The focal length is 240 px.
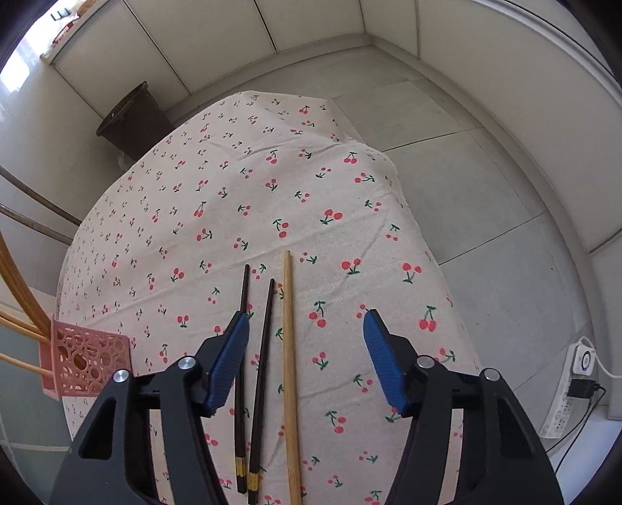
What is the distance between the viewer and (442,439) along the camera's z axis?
3.9 cm

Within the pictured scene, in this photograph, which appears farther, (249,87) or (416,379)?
(249,87)

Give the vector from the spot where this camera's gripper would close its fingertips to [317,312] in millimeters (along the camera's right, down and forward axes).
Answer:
(6, 2, 34)

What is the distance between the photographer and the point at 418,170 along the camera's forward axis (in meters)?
0.47

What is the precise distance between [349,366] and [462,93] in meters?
0.76

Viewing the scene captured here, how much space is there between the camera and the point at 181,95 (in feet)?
2.47

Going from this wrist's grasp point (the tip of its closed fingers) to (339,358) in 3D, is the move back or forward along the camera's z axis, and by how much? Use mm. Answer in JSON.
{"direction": "forward", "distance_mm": 19}

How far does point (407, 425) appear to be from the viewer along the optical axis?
0.12 m

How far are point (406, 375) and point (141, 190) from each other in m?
0.36

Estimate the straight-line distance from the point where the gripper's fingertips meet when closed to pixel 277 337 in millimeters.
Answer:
46

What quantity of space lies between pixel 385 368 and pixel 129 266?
281mm

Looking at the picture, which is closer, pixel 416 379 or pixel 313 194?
pixel 416 379

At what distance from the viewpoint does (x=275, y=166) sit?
214mm

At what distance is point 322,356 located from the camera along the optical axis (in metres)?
0.15

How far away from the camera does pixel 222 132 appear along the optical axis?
260 millimetres

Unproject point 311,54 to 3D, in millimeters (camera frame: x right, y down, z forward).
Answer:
(20, -881, 770)

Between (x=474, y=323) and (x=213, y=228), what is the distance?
0.44 metres

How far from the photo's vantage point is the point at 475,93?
1.293 feet

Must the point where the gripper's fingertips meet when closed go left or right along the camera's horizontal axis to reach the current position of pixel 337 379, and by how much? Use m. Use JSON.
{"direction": "right", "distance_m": 0.019}

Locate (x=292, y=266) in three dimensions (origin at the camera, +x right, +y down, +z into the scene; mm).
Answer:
(-11, 8, 180)

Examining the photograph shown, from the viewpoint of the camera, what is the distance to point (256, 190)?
0.692ft

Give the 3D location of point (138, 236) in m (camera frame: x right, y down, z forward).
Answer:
(-0.201, -0.024, 0.235)

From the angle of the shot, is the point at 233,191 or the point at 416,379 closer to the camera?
the point at 416,379

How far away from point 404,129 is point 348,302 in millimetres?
567

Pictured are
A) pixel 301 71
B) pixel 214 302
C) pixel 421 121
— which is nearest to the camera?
pixel 214 302

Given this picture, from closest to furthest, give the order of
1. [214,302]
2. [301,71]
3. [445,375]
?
[445,375] < [214,302] < [301,71]

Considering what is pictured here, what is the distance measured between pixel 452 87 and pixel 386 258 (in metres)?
0.72
